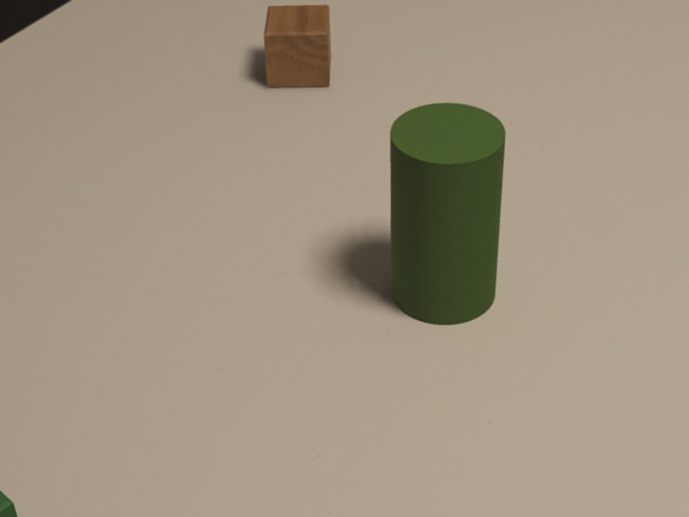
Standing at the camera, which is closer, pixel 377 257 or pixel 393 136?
pixel 393 136

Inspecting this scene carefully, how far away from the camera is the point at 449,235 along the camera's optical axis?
0.492 metres

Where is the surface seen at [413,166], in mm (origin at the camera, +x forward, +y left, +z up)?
(478, -27, 36)

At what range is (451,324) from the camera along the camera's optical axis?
1.709 feet

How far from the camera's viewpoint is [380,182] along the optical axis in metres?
0.608

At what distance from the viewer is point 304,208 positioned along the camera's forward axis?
0.592 meters

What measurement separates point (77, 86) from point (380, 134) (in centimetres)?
18.1

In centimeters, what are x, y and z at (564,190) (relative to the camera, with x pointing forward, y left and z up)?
(59.8, -10.8, 3.3)

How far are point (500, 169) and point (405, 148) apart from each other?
0.040 m

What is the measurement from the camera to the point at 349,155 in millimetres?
628

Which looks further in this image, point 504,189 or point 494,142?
point 504,189

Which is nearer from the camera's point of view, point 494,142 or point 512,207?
point 494,142

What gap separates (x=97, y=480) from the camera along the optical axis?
0.457 meters

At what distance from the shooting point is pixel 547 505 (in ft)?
1.447

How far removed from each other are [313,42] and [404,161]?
0.206 m

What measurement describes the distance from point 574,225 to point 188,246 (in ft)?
0.599

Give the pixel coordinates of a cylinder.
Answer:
[445, 211]

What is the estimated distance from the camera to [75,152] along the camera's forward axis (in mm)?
638
